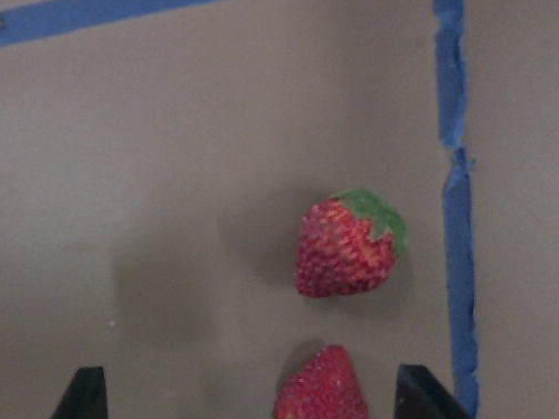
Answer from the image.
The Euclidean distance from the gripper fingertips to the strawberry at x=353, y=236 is 0.05 metres.
